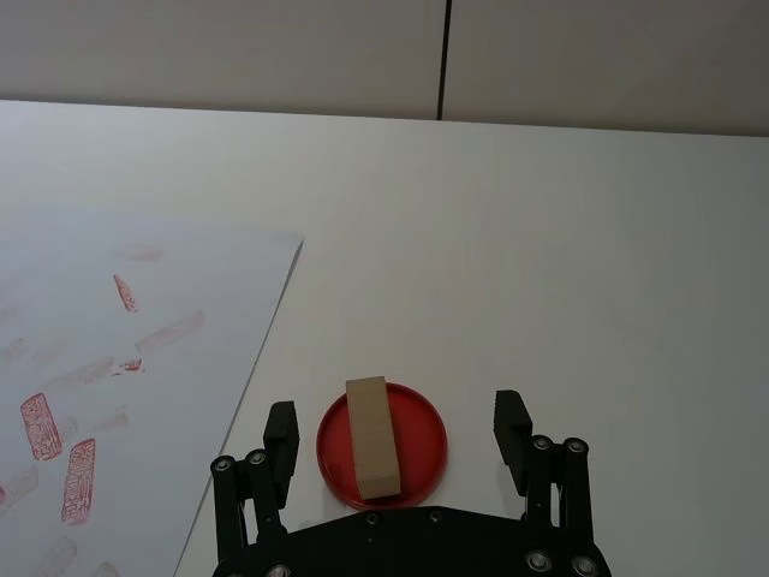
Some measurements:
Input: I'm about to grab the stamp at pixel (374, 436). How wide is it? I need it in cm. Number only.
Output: 1.7
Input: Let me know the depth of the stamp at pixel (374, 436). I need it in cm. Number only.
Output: 20.1
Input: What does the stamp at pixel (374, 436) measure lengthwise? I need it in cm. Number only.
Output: 5.0
